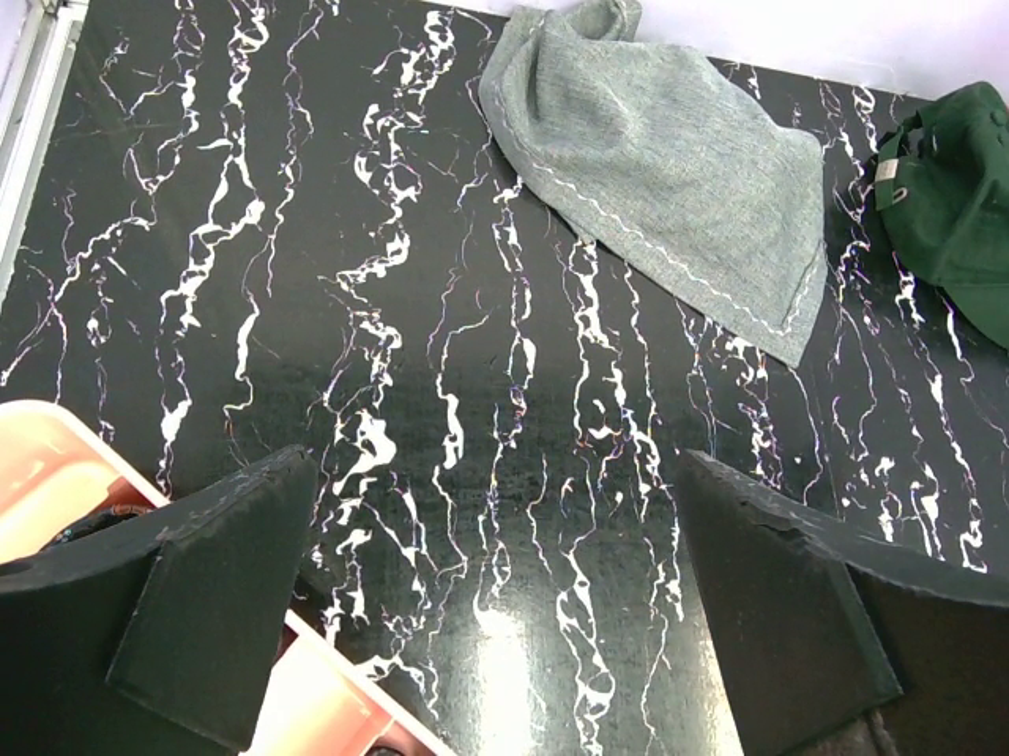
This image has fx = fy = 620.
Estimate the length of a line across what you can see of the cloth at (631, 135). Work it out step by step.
True size ≈ 36.2 cm
Endpoints: (502, 37), (823, 283)
Apparent size = √((823 - 502)² + (283 - 37)²) = 404 px
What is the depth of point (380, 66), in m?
0.515
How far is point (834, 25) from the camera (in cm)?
58.3
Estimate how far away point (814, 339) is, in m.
0.521
